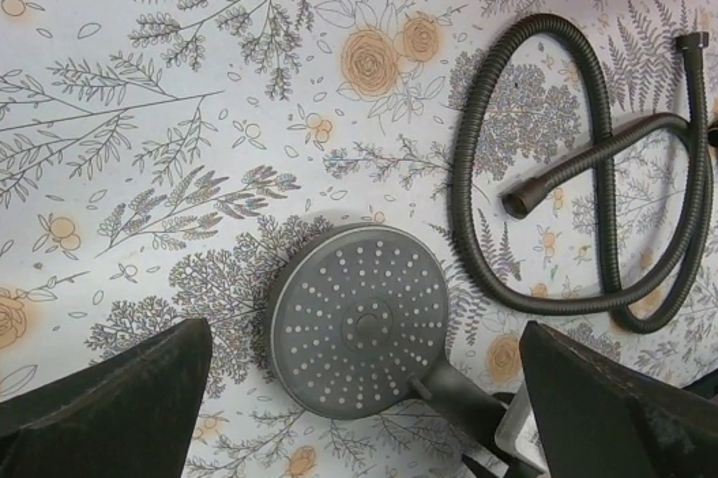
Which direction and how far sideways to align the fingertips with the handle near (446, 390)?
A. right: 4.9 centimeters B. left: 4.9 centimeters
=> A.
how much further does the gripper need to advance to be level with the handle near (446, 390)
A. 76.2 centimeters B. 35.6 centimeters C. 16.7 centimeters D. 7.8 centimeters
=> D.
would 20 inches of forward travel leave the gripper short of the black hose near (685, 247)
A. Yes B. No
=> B.
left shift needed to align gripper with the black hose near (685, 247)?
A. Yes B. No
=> B.
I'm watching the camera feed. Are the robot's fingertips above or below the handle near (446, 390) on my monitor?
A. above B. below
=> A.
